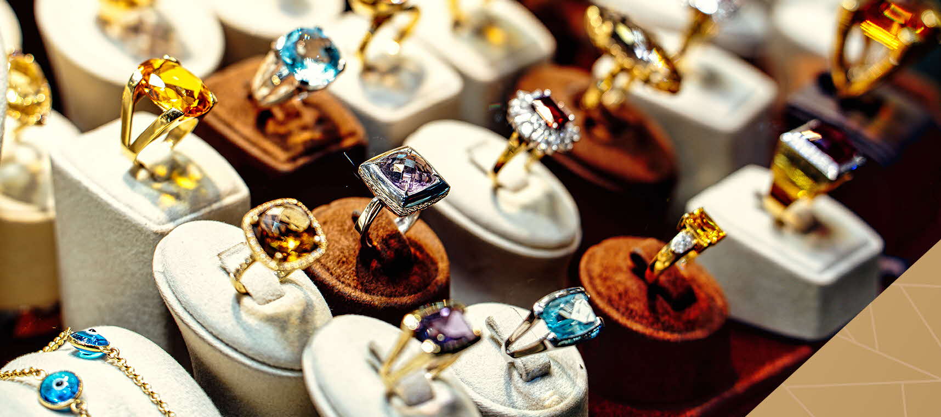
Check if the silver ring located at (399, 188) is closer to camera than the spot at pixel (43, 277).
yes

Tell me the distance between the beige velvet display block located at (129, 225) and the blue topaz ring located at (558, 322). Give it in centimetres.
about 9.8 centimetres

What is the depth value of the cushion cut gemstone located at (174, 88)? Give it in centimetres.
about 28.5 centimetres

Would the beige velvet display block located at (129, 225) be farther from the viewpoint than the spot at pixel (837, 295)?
no

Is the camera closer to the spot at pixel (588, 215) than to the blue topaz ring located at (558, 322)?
no

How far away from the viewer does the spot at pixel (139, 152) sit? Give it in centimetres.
about 29.0 centimetres

